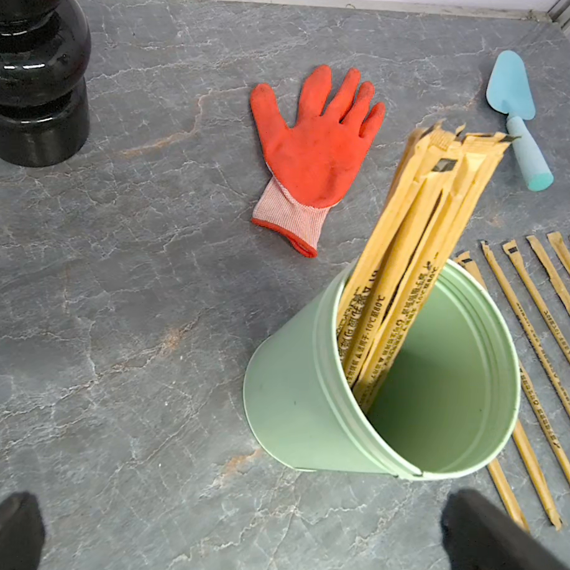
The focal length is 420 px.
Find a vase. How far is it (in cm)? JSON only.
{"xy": [15, 58], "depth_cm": 27.2}
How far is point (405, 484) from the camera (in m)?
0.34
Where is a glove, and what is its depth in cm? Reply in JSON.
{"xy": [321, 150], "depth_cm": 42.5}
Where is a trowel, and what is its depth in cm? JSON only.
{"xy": [512, 86], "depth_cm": 53.9}
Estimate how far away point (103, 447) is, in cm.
29.3
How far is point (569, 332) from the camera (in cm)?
43.6
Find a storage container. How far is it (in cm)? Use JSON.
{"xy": [296, 390], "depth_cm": 22.6}
